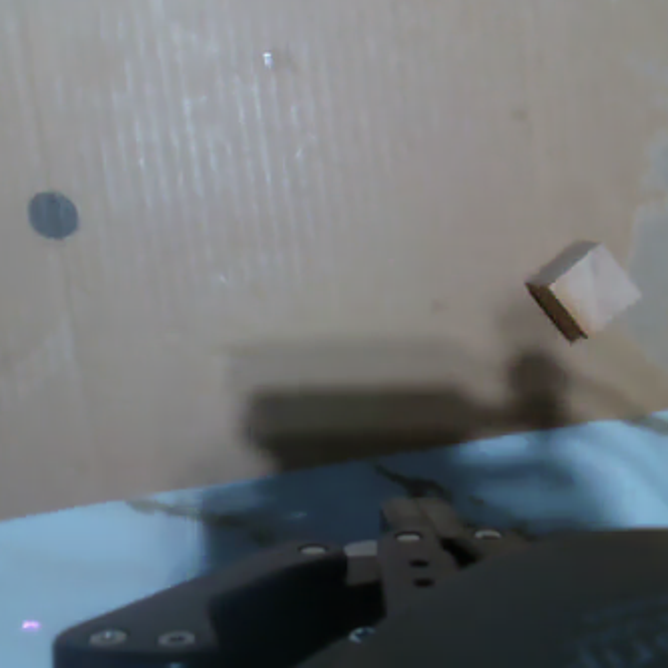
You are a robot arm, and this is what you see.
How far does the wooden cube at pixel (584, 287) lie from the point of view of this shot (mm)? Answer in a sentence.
The wooden cube at pixel (584, 287) sits about 387 millimeters away.
